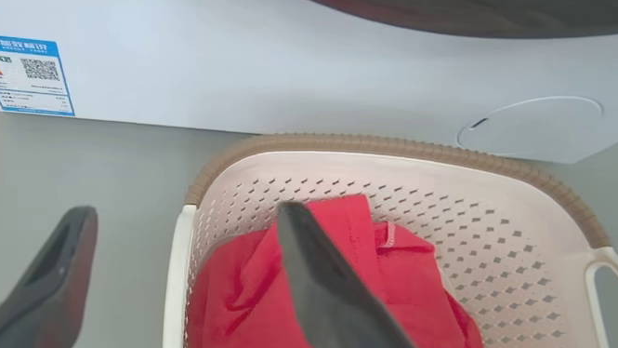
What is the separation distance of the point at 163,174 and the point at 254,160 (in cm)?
17.5

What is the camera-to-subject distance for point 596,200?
0.671 meters

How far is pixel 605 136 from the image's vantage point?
0.498 m

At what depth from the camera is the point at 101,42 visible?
13.44 inches

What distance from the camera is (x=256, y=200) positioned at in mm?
389

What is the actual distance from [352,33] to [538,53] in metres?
0.136

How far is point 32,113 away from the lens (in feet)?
1.518

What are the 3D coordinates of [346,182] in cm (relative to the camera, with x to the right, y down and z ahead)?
(2.9, 0.7, 40.1)

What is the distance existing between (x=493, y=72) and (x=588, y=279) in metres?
0.165

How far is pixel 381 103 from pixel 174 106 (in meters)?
0.191

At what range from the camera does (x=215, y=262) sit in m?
0.384

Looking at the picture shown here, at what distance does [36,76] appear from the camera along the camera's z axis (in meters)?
0.379

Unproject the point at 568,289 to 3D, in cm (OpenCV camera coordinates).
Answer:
(18.7, 8.6, 38.4)

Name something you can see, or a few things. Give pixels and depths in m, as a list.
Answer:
- blue label (20, 73): 0.372 m

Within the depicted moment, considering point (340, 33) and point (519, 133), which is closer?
point (340, 33)

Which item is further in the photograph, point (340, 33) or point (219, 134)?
point (219, 134)

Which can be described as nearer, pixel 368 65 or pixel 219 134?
pixel 368 65

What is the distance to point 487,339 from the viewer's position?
16.87 inches
